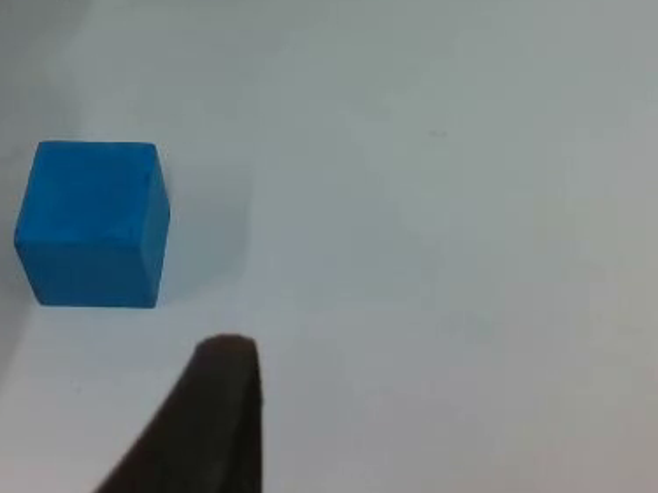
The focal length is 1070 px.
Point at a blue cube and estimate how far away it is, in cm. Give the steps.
Location: (92, 227)
Edges: (89, 306), (94, 143)
Apparent size = √((94 - 89)² + (306 - 143)²) = 163 px
True size ≈ 6.7 cm
Distance = focal length · true size / apparent size = 1070 · 6.7 / 163 = 44.0 cm
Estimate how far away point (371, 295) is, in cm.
43.9
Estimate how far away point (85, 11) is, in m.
0.556
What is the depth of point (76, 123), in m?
0.506
